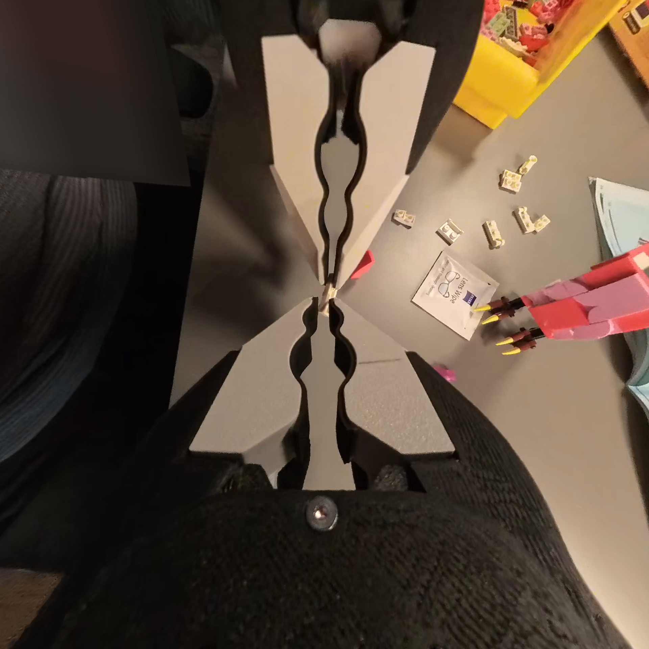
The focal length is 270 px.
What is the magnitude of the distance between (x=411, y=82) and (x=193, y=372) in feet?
0.568

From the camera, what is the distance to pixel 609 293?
12.6 centimetres

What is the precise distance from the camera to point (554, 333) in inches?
6.62

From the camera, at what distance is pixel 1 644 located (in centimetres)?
59.0

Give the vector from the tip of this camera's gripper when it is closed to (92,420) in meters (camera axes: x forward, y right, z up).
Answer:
(0.049, -0.172, -0.085)

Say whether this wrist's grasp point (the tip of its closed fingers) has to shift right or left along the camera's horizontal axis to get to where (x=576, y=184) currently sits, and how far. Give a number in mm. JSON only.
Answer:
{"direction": "right", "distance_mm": 236}

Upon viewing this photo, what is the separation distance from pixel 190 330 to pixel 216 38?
0.808 feet

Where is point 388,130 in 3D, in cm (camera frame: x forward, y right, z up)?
(11.1, 2.6, 7.9)

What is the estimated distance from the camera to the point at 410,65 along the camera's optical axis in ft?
0.331

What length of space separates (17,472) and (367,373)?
26.7 cm

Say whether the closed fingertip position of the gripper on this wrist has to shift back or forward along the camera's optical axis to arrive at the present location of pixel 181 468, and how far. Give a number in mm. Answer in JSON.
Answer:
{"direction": "back", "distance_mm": 92}

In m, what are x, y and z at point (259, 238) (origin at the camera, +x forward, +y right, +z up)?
(0.190, -0.046, 0.060)

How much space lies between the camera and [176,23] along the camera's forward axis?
20.7 cm

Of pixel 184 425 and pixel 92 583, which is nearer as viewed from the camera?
pixel 92 583

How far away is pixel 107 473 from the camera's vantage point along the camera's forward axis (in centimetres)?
19.9

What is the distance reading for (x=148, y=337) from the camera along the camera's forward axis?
22.3cm

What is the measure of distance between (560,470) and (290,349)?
210 mm

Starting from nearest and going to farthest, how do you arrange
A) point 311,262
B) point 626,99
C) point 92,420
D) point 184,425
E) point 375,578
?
point 375,578 < point 184,425 < point 311,262 < point 92,420 < point 626,99

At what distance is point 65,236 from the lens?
6.57 inches

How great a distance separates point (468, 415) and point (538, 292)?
13.3 cm

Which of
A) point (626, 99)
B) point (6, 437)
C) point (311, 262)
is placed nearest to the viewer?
point (311, 262)

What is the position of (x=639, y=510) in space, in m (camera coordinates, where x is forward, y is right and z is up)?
(0.184, 0.212, -0.125)

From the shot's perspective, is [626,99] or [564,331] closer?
[564,331]

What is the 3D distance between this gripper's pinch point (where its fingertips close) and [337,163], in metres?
0.132

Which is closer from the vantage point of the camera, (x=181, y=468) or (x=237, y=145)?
(x=181, y=468)

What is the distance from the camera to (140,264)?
0.231m

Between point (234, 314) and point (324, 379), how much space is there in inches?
2.79
